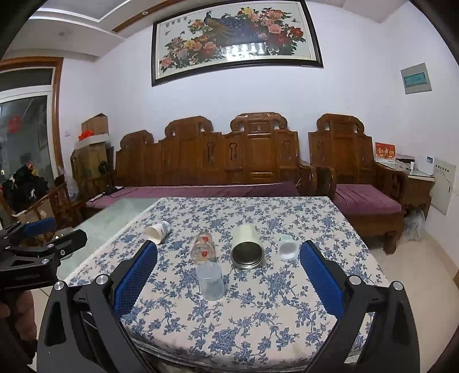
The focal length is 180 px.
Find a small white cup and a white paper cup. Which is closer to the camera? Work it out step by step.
Small white cup: pixel (287, 247), depth: about 46.4 cm
White paper cup: pixel (157, 230), depth: about 57.8 cm
Comparison: 46.4 < 57.8
Answer: small white cup
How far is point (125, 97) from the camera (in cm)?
170.8
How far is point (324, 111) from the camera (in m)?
1.347
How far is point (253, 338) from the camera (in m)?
0.252
